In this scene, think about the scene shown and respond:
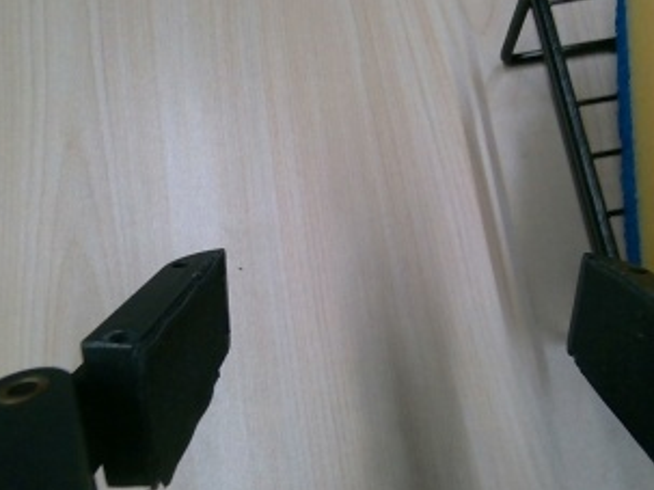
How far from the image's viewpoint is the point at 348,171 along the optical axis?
17.6 centimetres

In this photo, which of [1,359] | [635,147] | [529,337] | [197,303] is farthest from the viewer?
[1,359]

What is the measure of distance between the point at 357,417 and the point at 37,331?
121mm

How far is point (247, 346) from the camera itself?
0.168 m

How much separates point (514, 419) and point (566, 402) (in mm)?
18

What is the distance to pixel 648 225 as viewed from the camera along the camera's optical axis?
0.120 metres

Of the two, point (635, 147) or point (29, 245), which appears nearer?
point (635, 147)

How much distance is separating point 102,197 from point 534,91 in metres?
0.170

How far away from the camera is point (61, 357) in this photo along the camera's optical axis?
0.575 feet

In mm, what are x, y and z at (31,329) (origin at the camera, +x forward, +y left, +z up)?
(179, 109, -31)

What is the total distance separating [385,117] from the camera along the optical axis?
17.8 centimetres

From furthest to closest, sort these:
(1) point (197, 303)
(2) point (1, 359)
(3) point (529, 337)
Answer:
(2) point (1, 359)
(3) point (529, 337)
(1) point (197, 303)

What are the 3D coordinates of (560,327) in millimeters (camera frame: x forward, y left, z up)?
(156, -80, -28)

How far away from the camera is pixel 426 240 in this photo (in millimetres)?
167

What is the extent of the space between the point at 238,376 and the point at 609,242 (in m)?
0.125

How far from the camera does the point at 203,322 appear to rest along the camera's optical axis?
0.075 meters

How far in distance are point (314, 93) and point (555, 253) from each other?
0.108 m

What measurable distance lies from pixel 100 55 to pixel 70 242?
79 millimetres

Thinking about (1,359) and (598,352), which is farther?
(1,359)

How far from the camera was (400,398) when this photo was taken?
0.158 metres

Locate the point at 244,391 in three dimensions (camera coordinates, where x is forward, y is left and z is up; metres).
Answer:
(0.165, 0.028, -0.051)

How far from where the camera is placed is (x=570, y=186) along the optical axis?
16.4 cm

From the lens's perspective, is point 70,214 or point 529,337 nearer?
point 529,337
